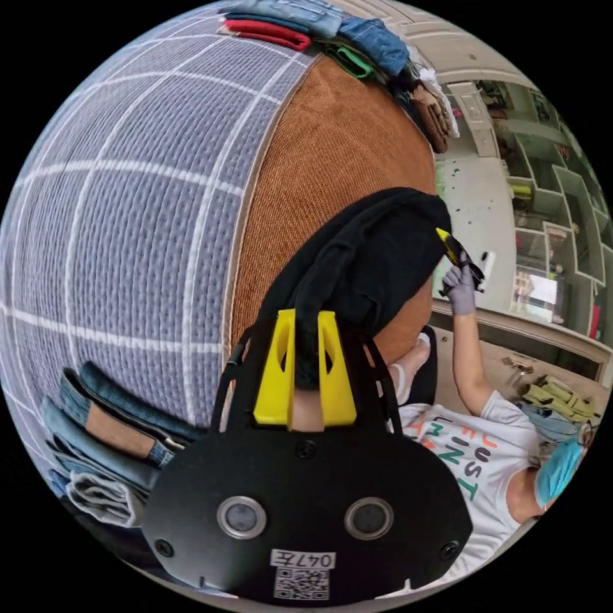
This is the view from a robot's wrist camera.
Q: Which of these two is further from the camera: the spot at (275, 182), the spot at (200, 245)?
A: It's the spot at (275, 182).
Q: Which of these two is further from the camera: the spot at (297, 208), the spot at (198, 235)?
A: It's the spot at (297, 208).
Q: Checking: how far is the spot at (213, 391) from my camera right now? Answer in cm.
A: About 23.4 cm.
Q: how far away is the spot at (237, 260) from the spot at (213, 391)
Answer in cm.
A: That's roughly 19.7 cm.
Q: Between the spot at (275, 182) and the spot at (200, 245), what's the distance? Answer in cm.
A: It comes to 14.8 cm.
